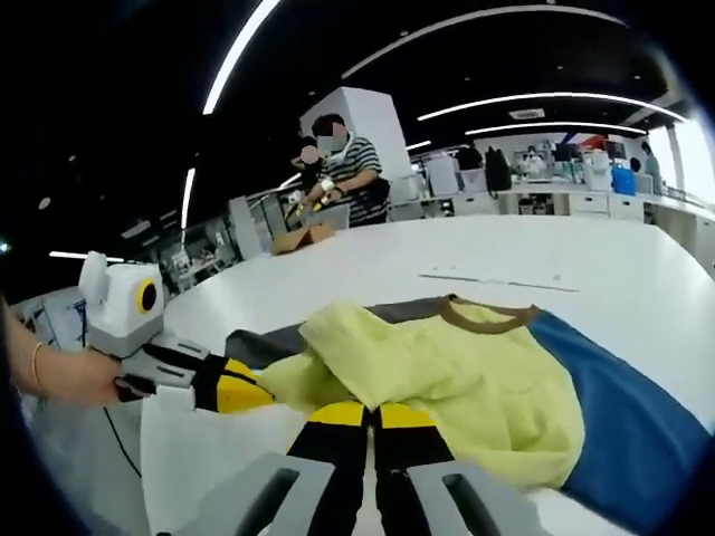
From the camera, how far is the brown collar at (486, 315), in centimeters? Roughly 26.8cm from the viewpoint.
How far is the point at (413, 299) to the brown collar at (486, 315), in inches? About 5.1in.
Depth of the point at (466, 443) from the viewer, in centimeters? Maybe 13.2cm.
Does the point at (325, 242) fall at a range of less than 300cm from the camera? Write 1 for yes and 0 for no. 1
